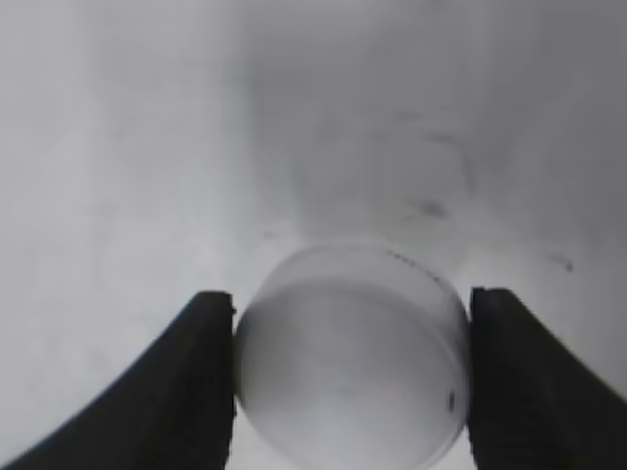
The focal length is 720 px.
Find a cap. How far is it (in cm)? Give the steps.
Pixel: (349, 379)
Opposite edges: (235, 362), (469, 362)
Apparent span = 469 - 235 = 234 px
True span ≈ 3.6 cm
Distance = focal length · true span / apparent span = 720 · 3.6 / 234 = 11.1 cm
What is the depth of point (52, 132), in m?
0.148
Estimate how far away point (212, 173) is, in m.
0.147
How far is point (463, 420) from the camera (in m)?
0.109
